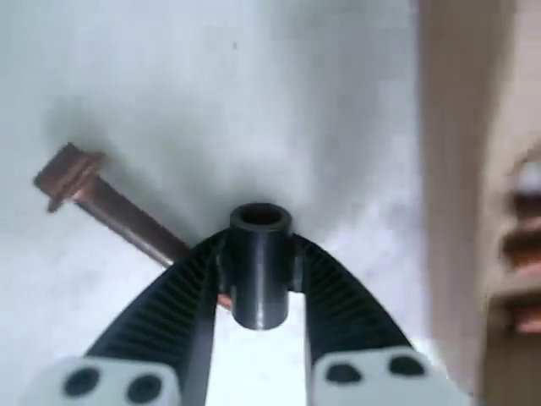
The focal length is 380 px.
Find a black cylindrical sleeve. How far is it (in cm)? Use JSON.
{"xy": [260, 280], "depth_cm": 12.1}
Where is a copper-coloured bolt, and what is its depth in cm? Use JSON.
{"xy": [109, 208], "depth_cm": 12.0}
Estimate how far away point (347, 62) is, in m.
0.11
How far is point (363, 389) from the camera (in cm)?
7.4
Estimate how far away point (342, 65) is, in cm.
10.7
